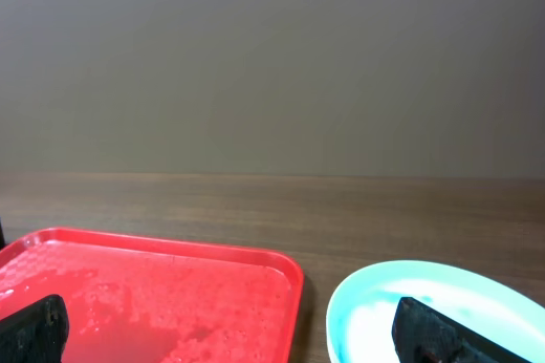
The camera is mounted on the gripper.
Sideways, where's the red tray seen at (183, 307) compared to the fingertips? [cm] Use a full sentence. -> Laterally, the red tray seen at (183, 307) lies away from the gripper tips by 4.9 cm left.
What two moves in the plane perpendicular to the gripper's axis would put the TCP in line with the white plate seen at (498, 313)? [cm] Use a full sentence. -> The alignment correction needed for the white plate seen at (498, 313) in the gripper's frame is 22.9 cm right and 14.7 cm down.
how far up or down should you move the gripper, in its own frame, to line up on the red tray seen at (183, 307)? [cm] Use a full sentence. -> The gripper's vertical error to the red tray seen at (183, 307), expressed in its own frame, is 18.5 cm down.
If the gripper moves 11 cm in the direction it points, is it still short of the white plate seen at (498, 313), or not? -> Yes.
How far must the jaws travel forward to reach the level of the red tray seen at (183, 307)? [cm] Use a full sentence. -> The fingertips would draw even with the red tray seen at (183, 307) after a forward move of 19.3 cm.
